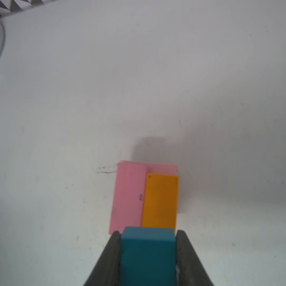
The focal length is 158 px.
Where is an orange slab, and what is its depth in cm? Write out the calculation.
Pixel: (160, 200)
Edge pixels: (144, 199), (177, 203)
Size in pixels = sqrt((177 - 144)^2 + (203 - 199)^2) = 33 px
Physical size ≈ 2.7 cm
Distance = focal length * physical size / size in pixels = 158 * 2.7 / 33 = 12.9 cm
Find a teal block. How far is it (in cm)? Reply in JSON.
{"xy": [147, 255], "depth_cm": 8.3}
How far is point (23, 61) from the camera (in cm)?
26.8
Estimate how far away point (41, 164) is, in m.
0.217
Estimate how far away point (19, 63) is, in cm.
26.9
